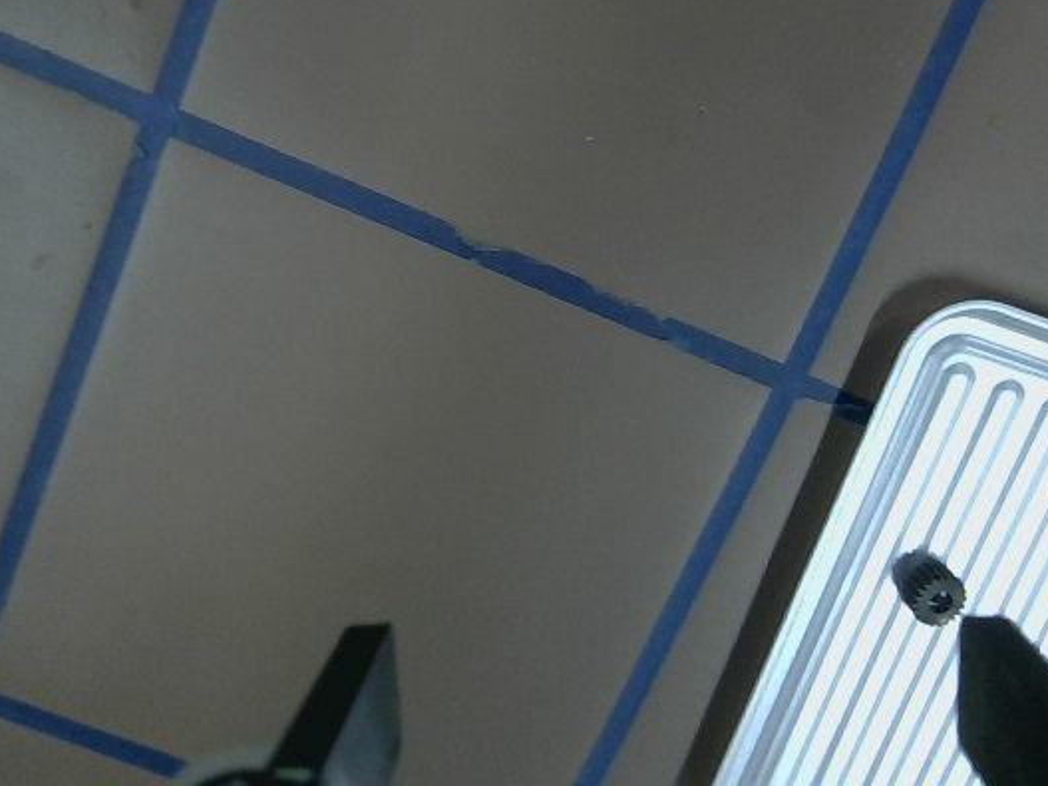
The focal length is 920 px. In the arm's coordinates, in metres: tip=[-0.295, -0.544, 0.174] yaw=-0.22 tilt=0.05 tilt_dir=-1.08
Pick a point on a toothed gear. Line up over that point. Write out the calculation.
Toothed gear: pixel (933, 588)
Spot straight below the gripper: (621, 394)
Gap right in the image ≈ 0.115 m
Gap up in the image ≈ -0.077 m
Image right, in the arm's axes = (cos(yaw), sin(yaw)) = (cos(-0.22), sin(-0.22)) = (0.976, -0.218)
Image up, in the arm's axes = (-sin(yaw), cos(yaw)) = (0.218, 0.976)
Move = gap right * image right + gap up * image up = 0.115 * (0.976, -0.218) + (-0.077) * (0.218, 0.976) = (0.095, -0.100) m
Goal = tip + move = (-0.295, -0.544) + (0.095, -0.100) = (-0.200, -0.644) m
Length of the move = sqrt(0.095^2 + (-0.100)^2) = 0.138 m
Lined up to begin with (within 0.02 m)? 0.138 >= 0.02, so no
